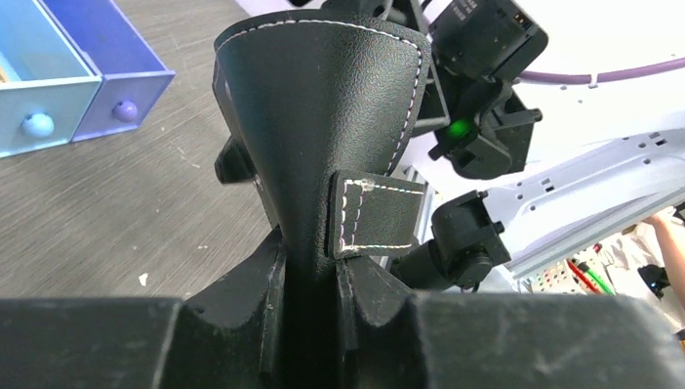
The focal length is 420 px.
Question: What's the length of the vector from the spot at pixel x=381, y=293 to the spot at pixel x=315, y=307?
Options: 2.7 centimetres | 6.5 centimetres | 4.1 centimetres
Answer: 2.7 centimetres

Question: What is the depth value of the spot at pixel x=291, y=161?
Options: 6.3 centimetres | 3.7 centimetres | 10.8 centimetres
Answer: 10.8 centimetres

Question: What's the camera depth reading for the spot at pixel x=315, y=307?
Options: 7.0 centimetres | 10.5 centimetres
Answer: 10.5 centimetres

Question: What's the spatial distance between the spot at pixel x=291, y=161 and the spot at pixel x=533, y=105?
Options: 30.2 centimetres | 52.2 centimetres
Answer: 30.2 centimetres

Question: Check which of the spot at pixel x=381, y=293 and the spot at pixel x=192, y=74 is farther from the camera.
Options: the spot at pixel x=192, y=74 | the spot at pixel x=381, y=293
Answer: the spot at pixel x=192, y=74

Question: Tell me whether the spot at pixel x=319, y=372 is closer to the camera than the spot at pixel x=533, y=105.
Options: Yes | No
Answer: Yes

